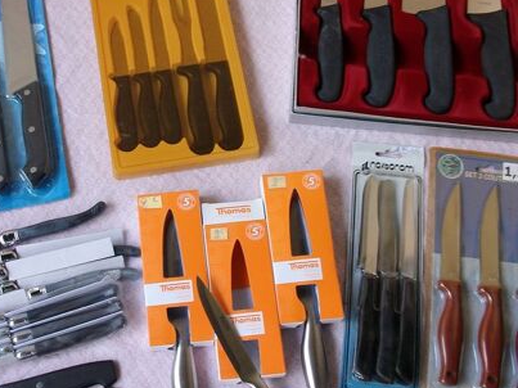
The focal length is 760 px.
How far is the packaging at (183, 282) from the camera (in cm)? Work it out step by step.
Edges: (158, 192), (172, 347)
Real size ≈ 16.3 cm
Size in pixels = √((172 − 158)² + (347 − 192)²) = 156 px
Depth = focal length × real size ÷ size in pixels = 760 × 16.3 ÷ 156 = 79.4 cm
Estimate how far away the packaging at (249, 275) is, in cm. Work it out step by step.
Edges: (244, 200), (265, 377)
Real size ≈ 18.5 cm
Size in pixels = √((265 − 244)² + (377 − 200)²) = 178 px
Depth = focal length × real size ÷ size in pixels = 760 × 18.5 ÷ 178 = 79.0 cm
